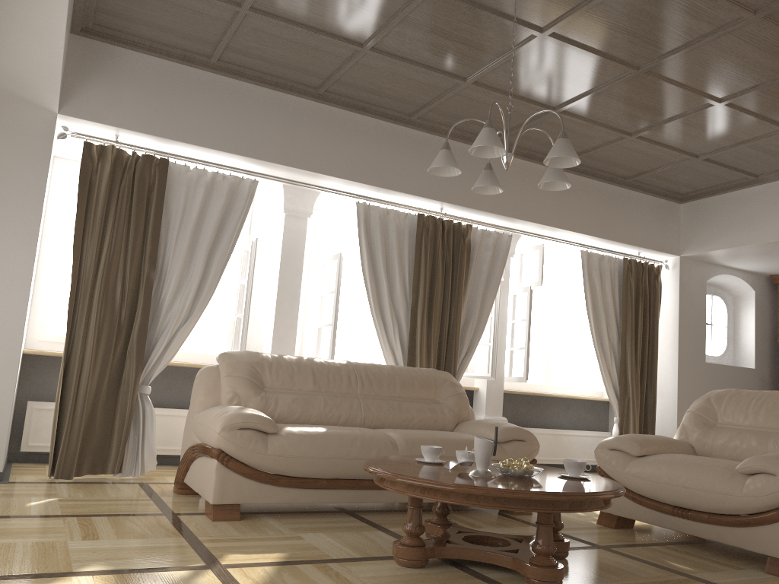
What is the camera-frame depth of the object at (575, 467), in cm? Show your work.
Opposite edges: (564, 466), (587, 466)
True size parallel to the image plane ~ 10.9 cm
Size in the image = 587 - 564 = 23 px
Focal length ~ 670 px
Distance from the camera = focal length * true size / size in the image = 670 * 10.9 / 23 = 317.5 cm
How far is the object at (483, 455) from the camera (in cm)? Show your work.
Opposite edges: (497, 426), (490, 476)
True size parallel to the image plane ~ 21.4 cm
Size in the image = sqrt((497 - 490)**2 + (476 - 426)**2) = 50 px
Distance from the camera = focal length * true size / size in the image = 670 * 21.4 / 50 = 286.8 cm
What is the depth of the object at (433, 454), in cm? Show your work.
Opposite edges: (421, 452), (444, 452)
True size parallel to the image plane ~ 11.0 cm
Size in the image = 444 - 421 = 23 px
Distance from the camera = focal length * true size / size in the image = 670 * 11.0 / 23 = 320.4 cm
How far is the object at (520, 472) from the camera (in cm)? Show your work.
Opposite edges: (491, 467), (542, 471)
True size parallel to the image plane ~ 22.7 cm
Size in the image = sqrt((542 - 491)**2 + (471 - 467)**2) = 51 px
Distance from the camera = focal length * true size / size in the image = 670 * 22.7 / 51 = 298.2 cm
